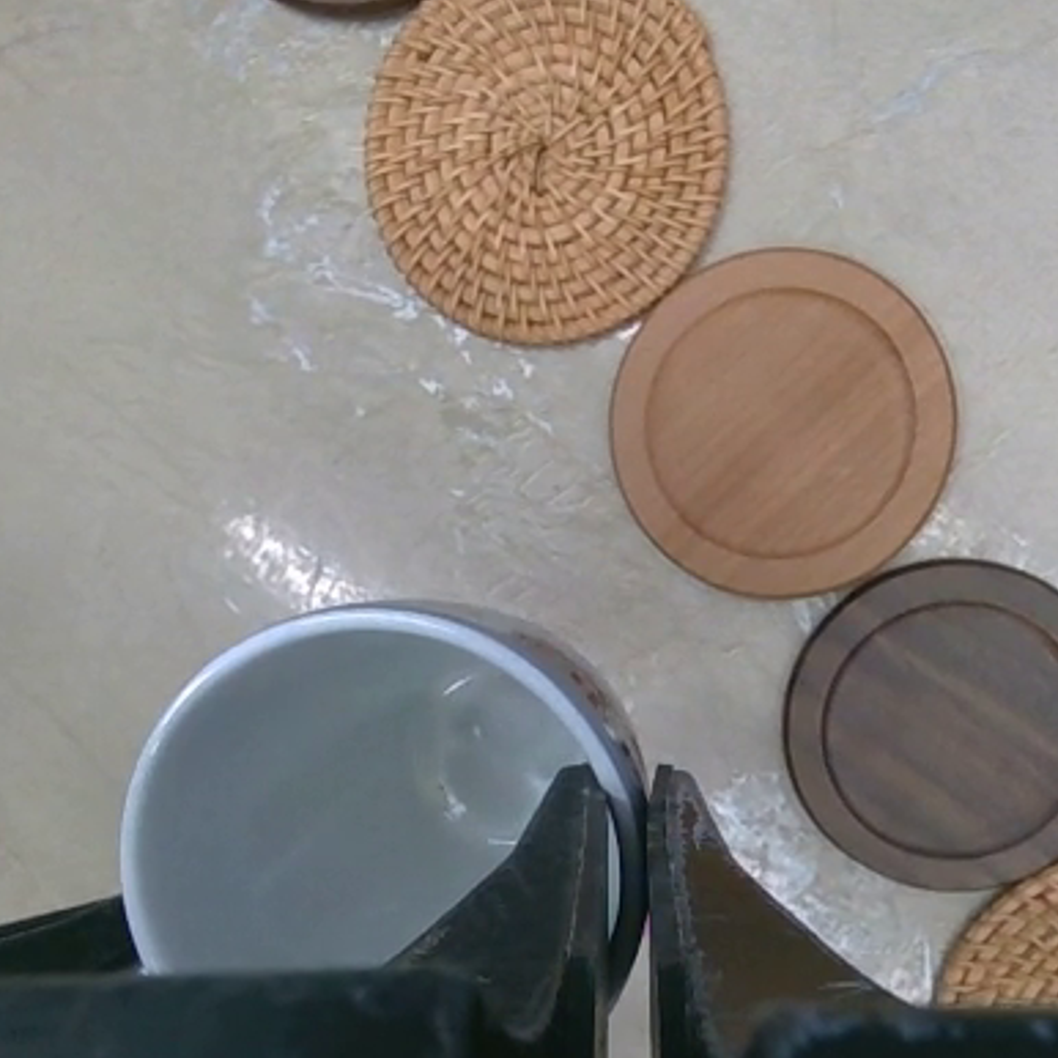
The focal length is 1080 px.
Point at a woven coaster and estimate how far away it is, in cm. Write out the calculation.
Location: (549, 124)
Endpoints: (365, 167), (724, 167)
Size in the image = 724 − 365 = 359 px
Actual size ≈ 9.6 cm
Distance from the camera = focal length × actual size / size in the image = 1080 × 9.6 / 359 = 28.9 cm
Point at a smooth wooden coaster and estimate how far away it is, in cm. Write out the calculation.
Location: (788, 387)
Endpoints: (783, 250), (783, 596)
Size in the image = 596 − 250 = 346 px
Actual size ≈ 8.8 cm
Distance from the camera = focal length × actual size / size in the image = 1080 × 8.8 / 346 = 27.5 cm
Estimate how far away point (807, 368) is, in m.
0.278
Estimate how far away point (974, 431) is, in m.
0.280
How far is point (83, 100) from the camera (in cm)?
30.0
